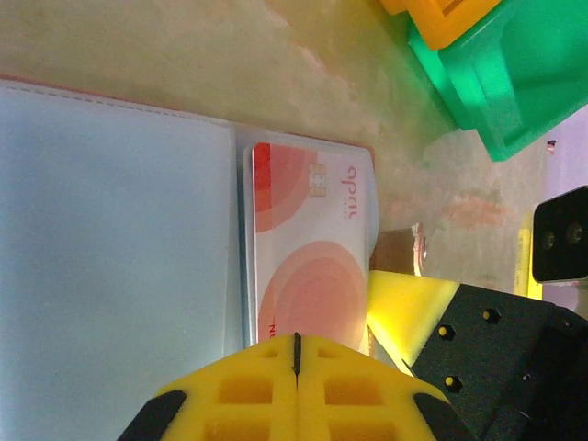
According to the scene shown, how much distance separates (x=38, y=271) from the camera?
71 millimetres

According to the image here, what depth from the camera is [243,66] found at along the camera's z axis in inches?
4.75

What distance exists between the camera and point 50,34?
0.080 meters

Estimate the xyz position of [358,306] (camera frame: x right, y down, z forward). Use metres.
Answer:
(0.026, 0.035, 0.147)

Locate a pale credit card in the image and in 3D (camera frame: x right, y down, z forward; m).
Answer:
(308, 248), at (0.005, 0.010, 0.125)

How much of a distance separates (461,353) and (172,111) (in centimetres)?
12.3

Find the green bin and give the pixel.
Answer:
[514,83]

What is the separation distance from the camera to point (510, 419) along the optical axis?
121 mm

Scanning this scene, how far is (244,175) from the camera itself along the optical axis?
0.110m

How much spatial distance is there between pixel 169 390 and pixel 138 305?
0.030m

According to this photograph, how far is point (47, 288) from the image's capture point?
7.2cm

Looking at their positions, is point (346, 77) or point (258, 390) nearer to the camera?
point (258, 390)

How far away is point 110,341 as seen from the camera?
81 mm

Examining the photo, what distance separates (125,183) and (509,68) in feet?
0.946

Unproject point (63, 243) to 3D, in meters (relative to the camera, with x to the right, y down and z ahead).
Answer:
(-0.048, 0.005, 0.074)

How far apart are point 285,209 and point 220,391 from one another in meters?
0.061

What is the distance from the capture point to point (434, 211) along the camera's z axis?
0.787 ft

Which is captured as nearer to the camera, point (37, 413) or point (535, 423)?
point (37, 413)

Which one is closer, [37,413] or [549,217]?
[37,413]
